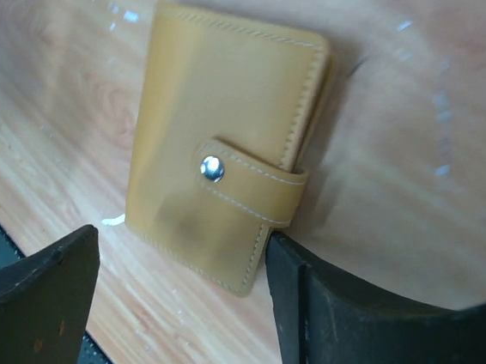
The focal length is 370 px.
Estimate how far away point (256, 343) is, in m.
0.177
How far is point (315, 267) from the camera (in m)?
0.098
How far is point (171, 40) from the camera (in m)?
0.142
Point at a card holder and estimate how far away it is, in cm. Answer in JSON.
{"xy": [239, 74], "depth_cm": 12.9}
